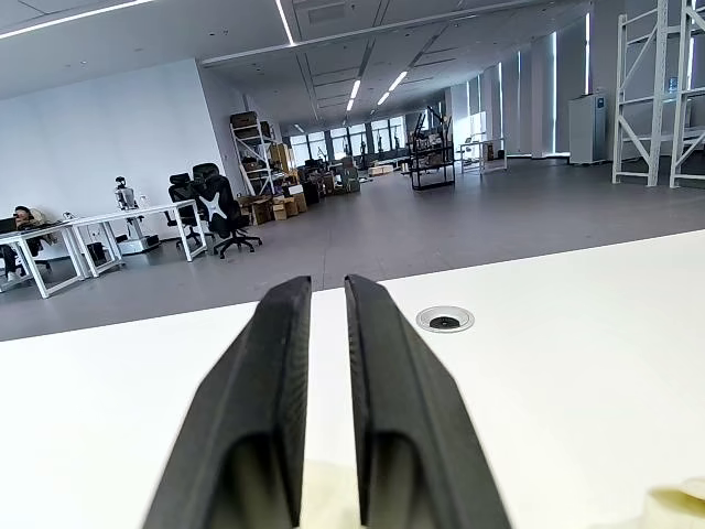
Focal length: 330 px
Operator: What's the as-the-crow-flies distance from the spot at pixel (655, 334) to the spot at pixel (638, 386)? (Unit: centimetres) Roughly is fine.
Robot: 9 centimeters.
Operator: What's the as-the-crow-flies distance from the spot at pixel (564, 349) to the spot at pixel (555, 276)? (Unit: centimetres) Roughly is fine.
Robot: 19 centimeters.
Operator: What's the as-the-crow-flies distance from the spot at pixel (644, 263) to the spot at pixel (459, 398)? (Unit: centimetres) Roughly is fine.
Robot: 55 centimeters.
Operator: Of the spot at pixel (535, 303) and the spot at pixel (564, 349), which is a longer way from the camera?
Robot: The spot at pixel (535, 303).
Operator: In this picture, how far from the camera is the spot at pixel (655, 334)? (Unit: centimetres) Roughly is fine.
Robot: 32 centimeters.
